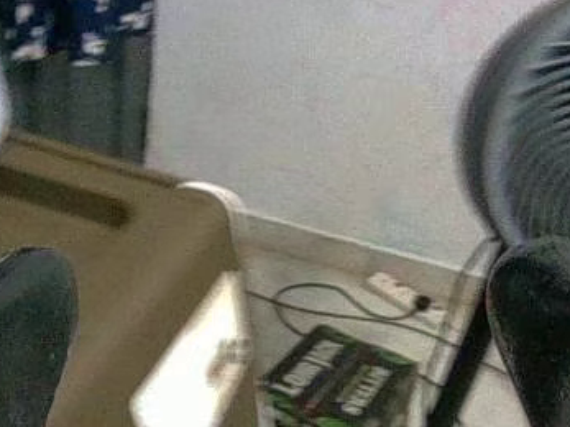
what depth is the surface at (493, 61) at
56.4cm

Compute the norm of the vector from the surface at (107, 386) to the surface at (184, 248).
8.0cm

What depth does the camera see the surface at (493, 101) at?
53.2cm

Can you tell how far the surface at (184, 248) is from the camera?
28.6cm

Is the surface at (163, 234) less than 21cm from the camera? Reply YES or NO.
NO

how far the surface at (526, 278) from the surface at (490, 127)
46.1cm

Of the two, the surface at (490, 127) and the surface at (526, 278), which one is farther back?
the surface at (490, 127)

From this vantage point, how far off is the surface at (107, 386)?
22.0cm

